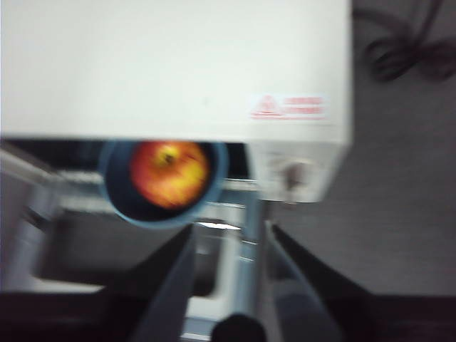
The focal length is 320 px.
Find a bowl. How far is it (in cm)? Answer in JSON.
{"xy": [112, 187], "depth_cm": 30.3}
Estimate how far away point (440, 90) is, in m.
0.441
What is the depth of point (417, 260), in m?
0.375
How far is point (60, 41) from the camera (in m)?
0.270
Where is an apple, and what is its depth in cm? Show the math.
Position in the image: (169, 173)
Opposite edges: (130, 175), (208, 175)
Apparent size = 208 − 130 = 78 px
Real size ≈ 7.2 cm
Distance from the camera = focal length × real size ÷ apparent size = 320 × 7.2 ÷ 78 = 29.5 cm
